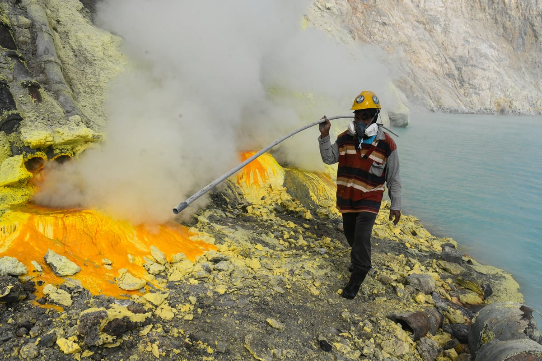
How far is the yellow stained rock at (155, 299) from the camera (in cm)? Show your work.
Endpoints: (143, 296), (166, 297)
Physical span ≈ 16.0 cm
Span in the image = sqrt((166 - 143)^2 + (297 - 296)^2) = 23 px
Focal length ≈ 340 px
Depth = focal length * physical span / span in the image = 340 * 16.0 / 23 = 236.5 cm
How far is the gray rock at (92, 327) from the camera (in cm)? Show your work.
Endpoints: (92, 308), (92, 345)
Physical span ≈ 20.8 cm
Span in the image = 345 - 308 = 37 px
Depth = focal length * physical span / span in the image = 340 * 20.8 / 37 = 191.1 cm
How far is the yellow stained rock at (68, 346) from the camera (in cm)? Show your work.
Endpoints: (56, 341), (80, 350)
Physical span ≈ 13.9 cm
Span in the image = sqrt((80 - 56)^2 + (350 - 341)^2) = 26 px
Depth = focal length * physical span / span in the image = 340 * 13.9 / 26 = 181.8 cm
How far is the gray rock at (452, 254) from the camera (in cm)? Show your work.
Endpoints: (441, 252), (462, 258)
Physical span ≈ 26.1 cm
Span in the image = sqrt((462 - 441)^2 + (258 - 252)^2) = 22 px
Depth = focal length * physical span / span in the image = 340 * 26.1 / 22 = 403.4 cm
